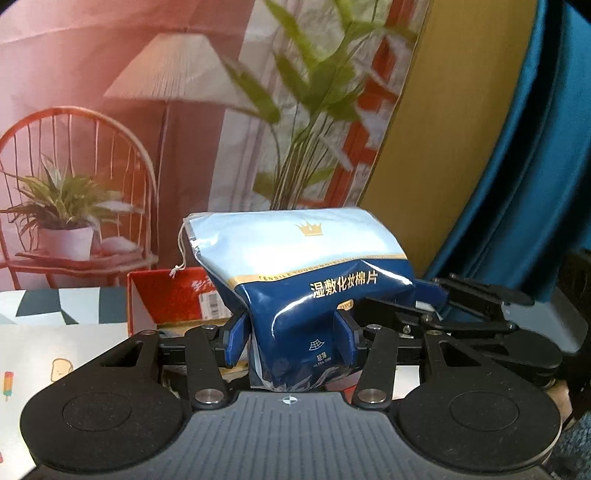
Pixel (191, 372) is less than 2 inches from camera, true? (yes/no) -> no
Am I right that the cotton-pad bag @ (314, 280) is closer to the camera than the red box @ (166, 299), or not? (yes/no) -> yes
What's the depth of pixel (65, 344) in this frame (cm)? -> roughly 30.2 centimeters
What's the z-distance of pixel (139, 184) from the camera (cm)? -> roughly 45.3 centimeters
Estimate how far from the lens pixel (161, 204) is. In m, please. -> roughly 0.498 meters
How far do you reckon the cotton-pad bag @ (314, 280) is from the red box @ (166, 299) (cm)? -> roughly 28.9 centimeters
